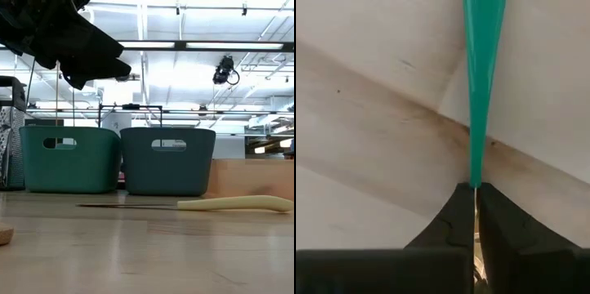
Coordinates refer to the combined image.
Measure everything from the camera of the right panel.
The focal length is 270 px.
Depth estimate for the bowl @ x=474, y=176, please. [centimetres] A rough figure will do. 10 cm
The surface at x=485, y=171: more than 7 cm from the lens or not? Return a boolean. true
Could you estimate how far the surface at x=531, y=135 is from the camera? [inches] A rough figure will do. 4 in
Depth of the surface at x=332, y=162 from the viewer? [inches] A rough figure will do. 4 in
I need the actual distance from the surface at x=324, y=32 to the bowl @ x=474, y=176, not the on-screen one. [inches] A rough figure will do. 3 in
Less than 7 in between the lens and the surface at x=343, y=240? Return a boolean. true
